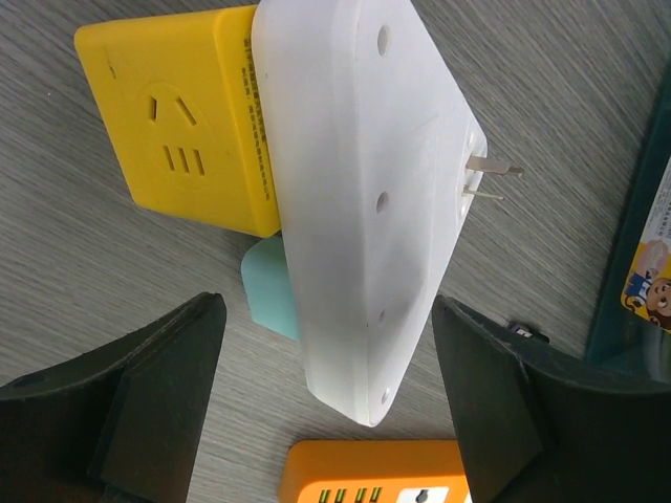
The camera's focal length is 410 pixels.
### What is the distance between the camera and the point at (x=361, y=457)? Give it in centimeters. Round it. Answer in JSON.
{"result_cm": 24}

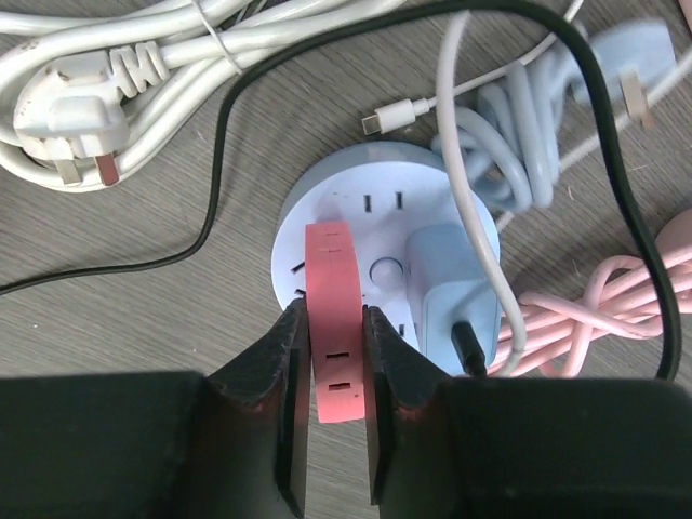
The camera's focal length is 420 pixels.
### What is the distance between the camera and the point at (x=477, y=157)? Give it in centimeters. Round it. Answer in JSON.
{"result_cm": 17}

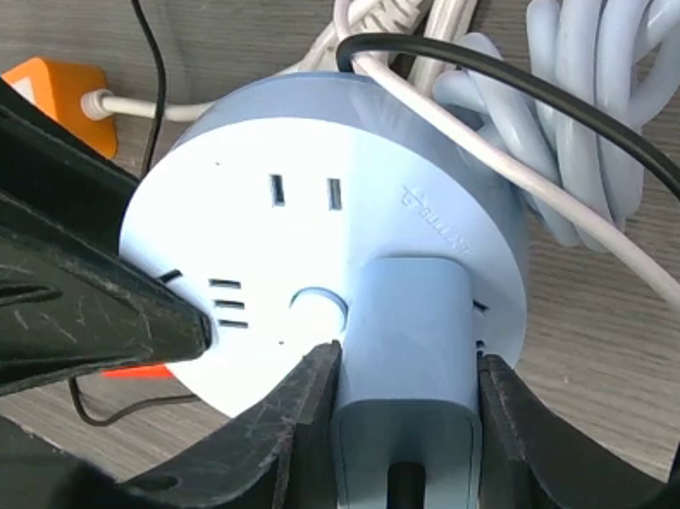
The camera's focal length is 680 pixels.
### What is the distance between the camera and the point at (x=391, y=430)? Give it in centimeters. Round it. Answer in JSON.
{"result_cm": 12}

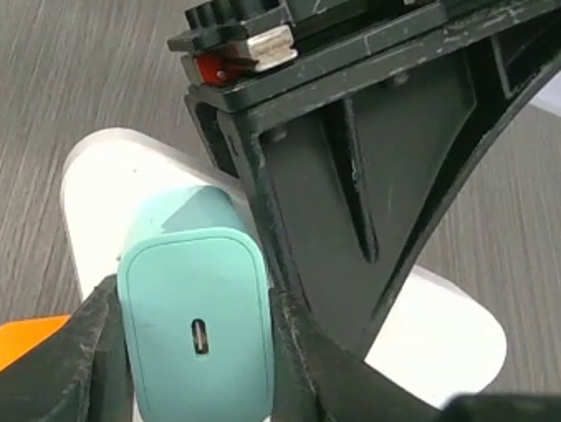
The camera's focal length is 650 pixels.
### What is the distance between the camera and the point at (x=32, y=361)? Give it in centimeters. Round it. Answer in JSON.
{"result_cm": 9}

